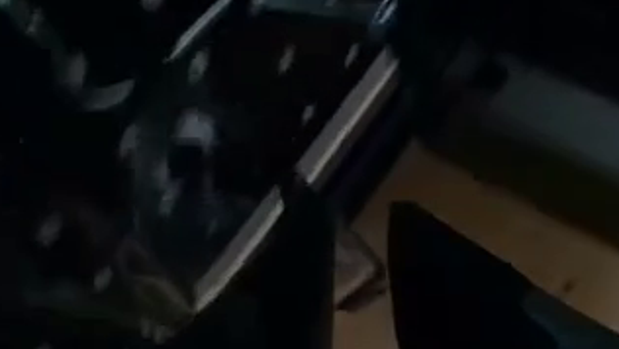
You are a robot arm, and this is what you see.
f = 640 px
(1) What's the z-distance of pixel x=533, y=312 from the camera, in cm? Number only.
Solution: 6.8
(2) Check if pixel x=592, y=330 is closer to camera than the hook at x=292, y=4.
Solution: yes
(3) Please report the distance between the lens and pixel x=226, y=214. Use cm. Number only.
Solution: 24.2
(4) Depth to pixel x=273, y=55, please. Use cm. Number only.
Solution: 22.5
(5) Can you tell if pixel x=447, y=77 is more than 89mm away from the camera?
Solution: yes
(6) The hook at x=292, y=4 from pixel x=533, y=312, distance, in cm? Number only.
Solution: 17.3
